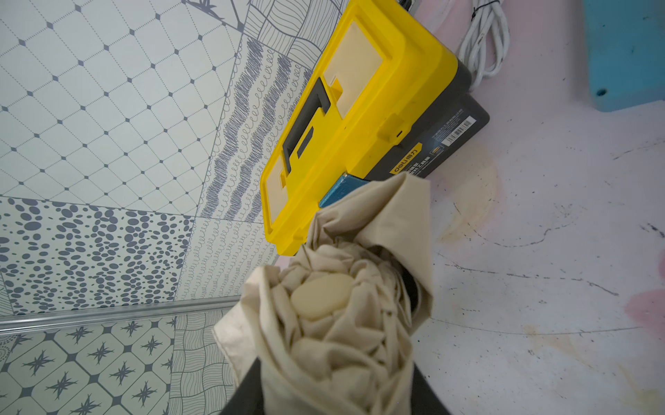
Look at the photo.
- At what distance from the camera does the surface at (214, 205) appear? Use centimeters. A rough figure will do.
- 60 centimeters
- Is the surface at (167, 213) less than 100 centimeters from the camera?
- yes
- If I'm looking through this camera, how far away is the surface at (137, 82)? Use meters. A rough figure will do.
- 0.39 meters
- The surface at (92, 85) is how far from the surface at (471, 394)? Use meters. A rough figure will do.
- 0.68 meters
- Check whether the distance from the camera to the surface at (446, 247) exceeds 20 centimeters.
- yes
